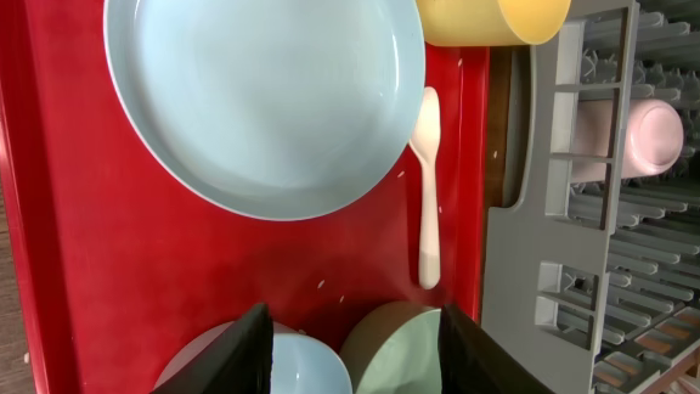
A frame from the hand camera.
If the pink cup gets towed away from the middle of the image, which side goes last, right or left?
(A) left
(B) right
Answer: (A) left
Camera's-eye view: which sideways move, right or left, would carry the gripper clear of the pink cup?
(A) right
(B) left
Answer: (B) left
